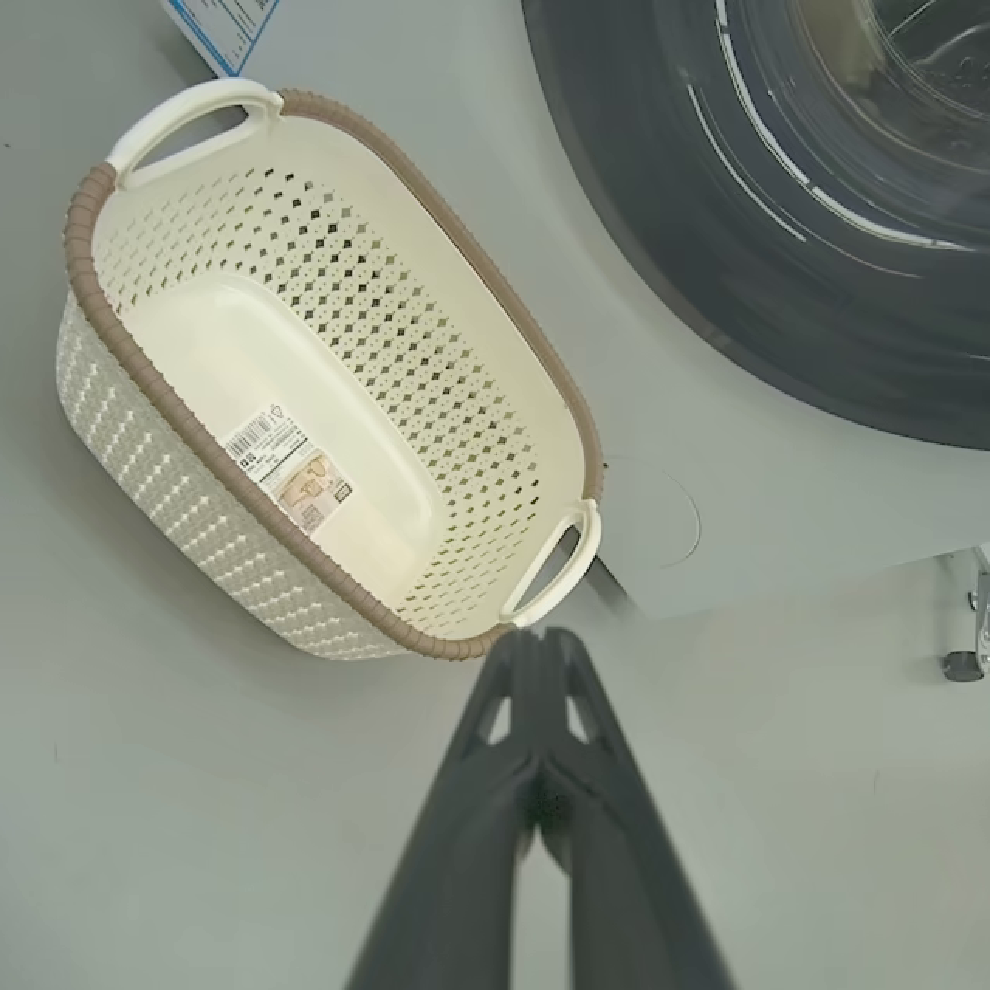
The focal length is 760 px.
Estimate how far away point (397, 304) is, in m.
0.493
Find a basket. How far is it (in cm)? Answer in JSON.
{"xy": [326, 405], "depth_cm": 52.2}
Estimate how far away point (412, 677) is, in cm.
52.1
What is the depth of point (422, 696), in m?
0.521
